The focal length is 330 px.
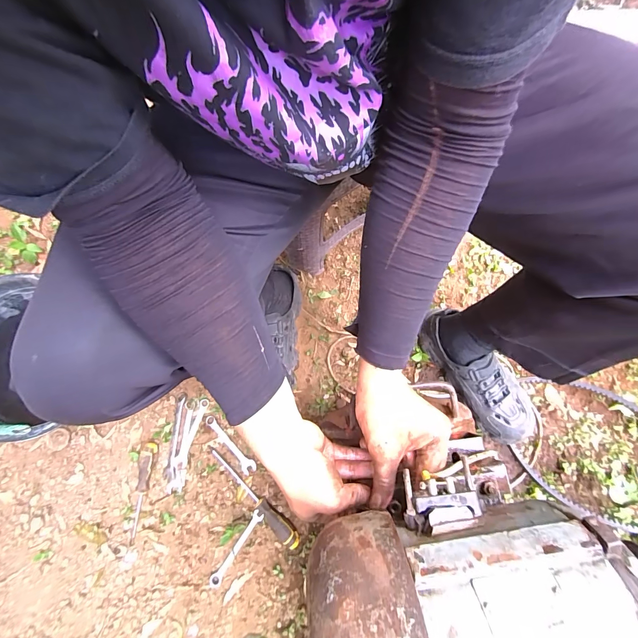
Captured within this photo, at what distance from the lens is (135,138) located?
21.7 cm

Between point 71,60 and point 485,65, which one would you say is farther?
point 485,65

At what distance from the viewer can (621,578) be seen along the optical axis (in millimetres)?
206

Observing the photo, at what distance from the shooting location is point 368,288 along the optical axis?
32.7 cm

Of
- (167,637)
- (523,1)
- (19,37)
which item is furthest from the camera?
(167,637)

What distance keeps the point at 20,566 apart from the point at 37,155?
2.669 ft

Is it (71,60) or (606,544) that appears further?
(606,544)

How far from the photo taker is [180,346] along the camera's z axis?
27.8 centimetres

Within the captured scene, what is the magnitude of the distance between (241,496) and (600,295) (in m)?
0.662

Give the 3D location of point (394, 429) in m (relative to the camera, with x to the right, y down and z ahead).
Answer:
(0.074, 0.108, 0.323)

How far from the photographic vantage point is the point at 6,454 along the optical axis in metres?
0.677

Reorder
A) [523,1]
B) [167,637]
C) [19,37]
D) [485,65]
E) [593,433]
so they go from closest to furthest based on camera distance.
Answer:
[19,37] → [523,1] → [485,65] → [167,637] → [593,433]

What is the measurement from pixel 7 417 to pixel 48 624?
38.4 cm

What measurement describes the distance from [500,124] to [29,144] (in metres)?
0.298

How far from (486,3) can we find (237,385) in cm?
30.1

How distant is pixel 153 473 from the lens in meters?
0.668

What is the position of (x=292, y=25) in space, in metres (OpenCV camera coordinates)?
(-0.014, -0.153, 0.171)

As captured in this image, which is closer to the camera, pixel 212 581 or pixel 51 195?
pixel 51 195

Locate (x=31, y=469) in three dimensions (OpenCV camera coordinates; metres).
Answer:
(-0.582, 0.306, 0.668)

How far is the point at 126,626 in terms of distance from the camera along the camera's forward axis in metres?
0.595

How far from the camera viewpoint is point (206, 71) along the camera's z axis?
18.3 cm

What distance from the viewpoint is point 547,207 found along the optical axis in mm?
313

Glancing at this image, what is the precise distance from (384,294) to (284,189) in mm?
173
